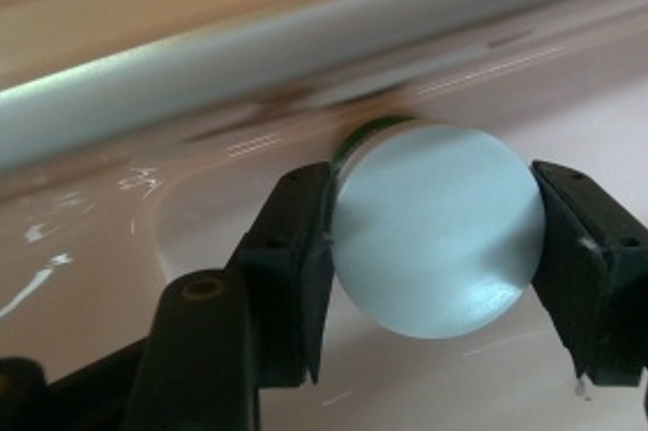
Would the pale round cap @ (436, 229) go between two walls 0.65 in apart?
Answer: nope
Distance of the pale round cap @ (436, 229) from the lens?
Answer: 8.9 cm
